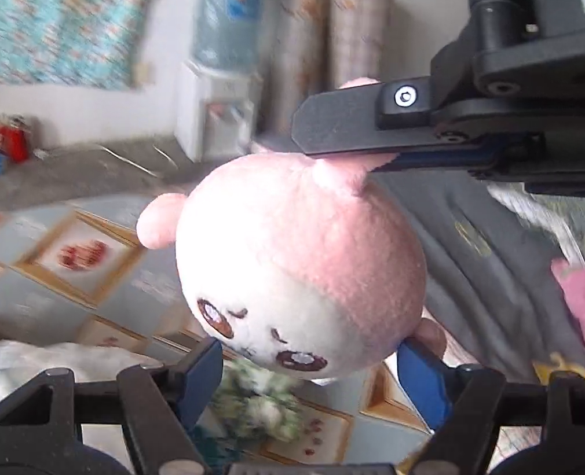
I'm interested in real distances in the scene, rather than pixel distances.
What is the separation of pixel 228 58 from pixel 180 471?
5.410ft

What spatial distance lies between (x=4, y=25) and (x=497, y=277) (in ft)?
5.763

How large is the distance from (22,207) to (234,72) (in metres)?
0.919

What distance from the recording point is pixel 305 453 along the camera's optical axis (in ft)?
1.081

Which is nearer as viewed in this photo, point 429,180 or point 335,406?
point 335,406

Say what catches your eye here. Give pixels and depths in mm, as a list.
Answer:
- plush toy (300, 267): 121 mm
- patterned cloth (75, 256): 469 mm

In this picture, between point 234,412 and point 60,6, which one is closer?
point 234,412

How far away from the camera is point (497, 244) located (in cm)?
54.8

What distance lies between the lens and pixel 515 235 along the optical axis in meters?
0.579

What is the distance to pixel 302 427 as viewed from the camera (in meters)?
0.350

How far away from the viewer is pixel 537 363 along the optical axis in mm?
383

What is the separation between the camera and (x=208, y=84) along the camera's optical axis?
5.053 ft

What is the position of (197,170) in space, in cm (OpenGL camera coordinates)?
(-36.4, 25.8, -163.3)

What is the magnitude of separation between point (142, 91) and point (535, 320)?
168.4 centimetres

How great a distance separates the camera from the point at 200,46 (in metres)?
1.515

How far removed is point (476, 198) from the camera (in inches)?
25.32

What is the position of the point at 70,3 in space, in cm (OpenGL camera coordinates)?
(-84.5, 88.6, -131.6)
